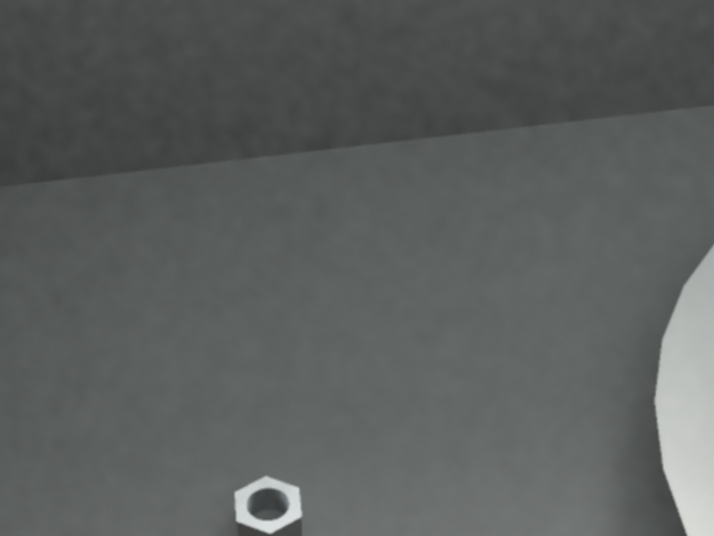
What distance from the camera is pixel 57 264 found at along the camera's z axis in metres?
0.508

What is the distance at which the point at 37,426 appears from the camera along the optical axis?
0.459m

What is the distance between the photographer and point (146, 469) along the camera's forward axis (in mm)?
447

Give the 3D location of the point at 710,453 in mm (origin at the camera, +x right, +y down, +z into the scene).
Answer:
(87, 46, 427)

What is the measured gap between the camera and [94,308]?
49.3 centimetres

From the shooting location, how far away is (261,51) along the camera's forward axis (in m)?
0.519

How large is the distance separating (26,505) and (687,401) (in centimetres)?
17.1

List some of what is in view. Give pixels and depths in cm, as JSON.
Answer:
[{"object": "nut", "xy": [264, 501], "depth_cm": 43.5}]

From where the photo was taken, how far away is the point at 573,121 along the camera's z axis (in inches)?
22.01

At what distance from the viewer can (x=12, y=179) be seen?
1.751 ft

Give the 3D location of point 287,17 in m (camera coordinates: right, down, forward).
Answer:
(-0.021, -0.075, 0.513)

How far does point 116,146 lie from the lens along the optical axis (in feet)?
1.748

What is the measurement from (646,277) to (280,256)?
0.351 ft
